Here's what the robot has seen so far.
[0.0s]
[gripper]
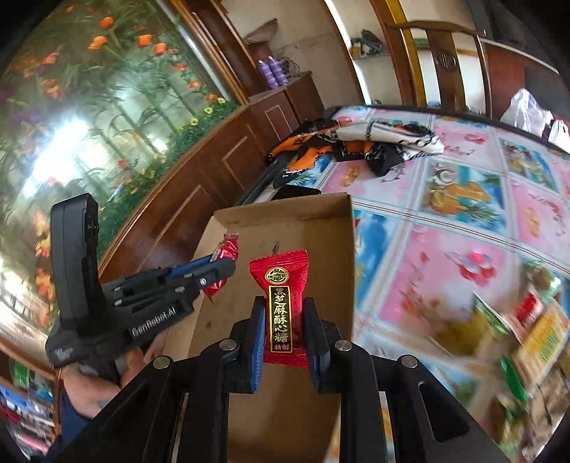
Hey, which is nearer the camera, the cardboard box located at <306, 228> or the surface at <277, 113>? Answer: The cardboard box located at <306, 228>.
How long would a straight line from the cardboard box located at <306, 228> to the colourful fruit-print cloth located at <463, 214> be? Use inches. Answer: 8.2 inches.
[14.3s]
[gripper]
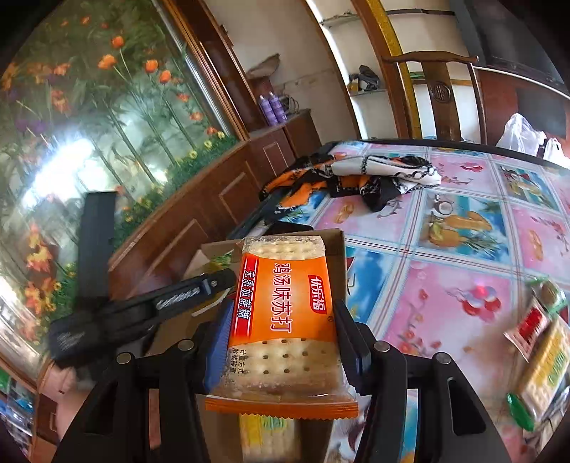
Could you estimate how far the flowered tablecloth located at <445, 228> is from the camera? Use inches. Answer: 8.5 inches.
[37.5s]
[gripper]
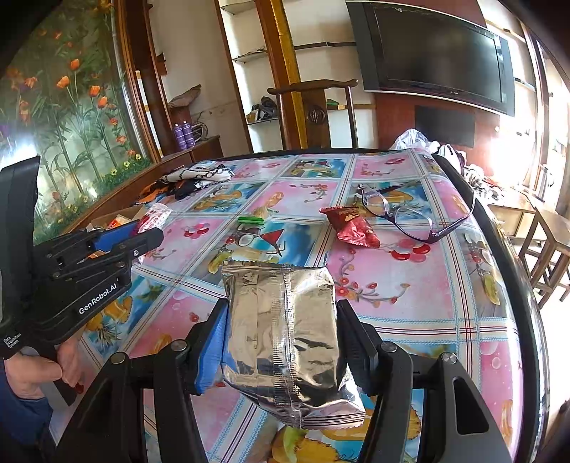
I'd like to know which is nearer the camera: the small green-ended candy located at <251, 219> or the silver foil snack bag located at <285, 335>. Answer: The silver foil snack bag.
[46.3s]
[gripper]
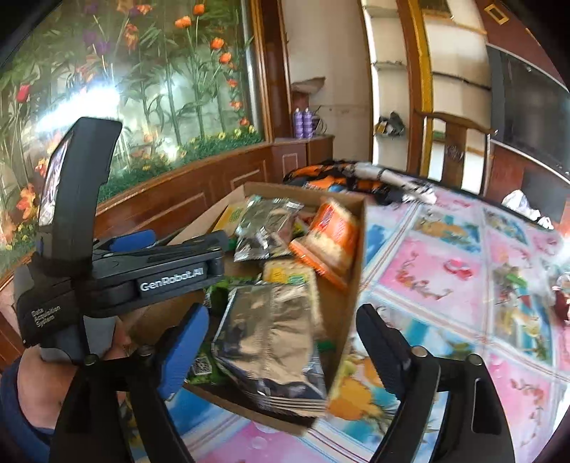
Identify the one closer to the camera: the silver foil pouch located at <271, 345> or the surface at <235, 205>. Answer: The silver foil pouch located at <271, 345>.
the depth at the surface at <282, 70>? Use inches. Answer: 46.4 inches.
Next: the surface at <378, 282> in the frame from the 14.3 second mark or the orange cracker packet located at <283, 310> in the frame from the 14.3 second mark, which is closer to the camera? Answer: The orange cracker packet located at <283, 310> in the frame from the 14.3 second mark.
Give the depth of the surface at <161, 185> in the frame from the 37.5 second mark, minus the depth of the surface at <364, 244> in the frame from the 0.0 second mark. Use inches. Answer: 11.6 inches.
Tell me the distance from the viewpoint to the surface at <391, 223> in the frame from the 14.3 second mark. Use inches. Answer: 10.4 inches.
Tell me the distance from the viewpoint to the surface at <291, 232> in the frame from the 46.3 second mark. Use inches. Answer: 8.9 inches.
